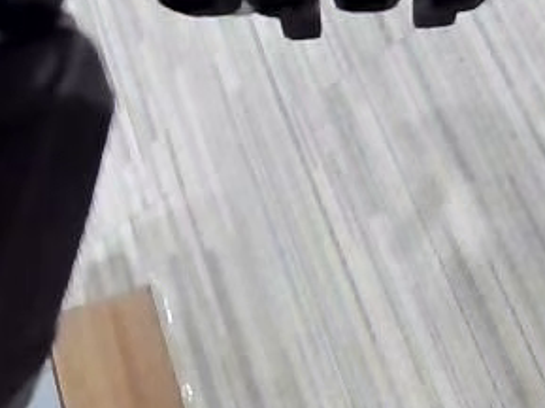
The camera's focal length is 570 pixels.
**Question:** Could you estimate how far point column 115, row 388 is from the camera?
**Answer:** 112.2 cm

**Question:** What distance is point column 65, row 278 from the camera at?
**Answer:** 7.2 cm

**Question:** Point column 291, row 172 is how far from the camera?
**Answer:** 93.2 cm

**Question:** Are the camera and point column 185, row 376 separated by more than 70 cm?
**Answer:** yes

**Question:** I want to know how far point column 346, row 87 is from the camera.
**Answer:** 82.6 cm

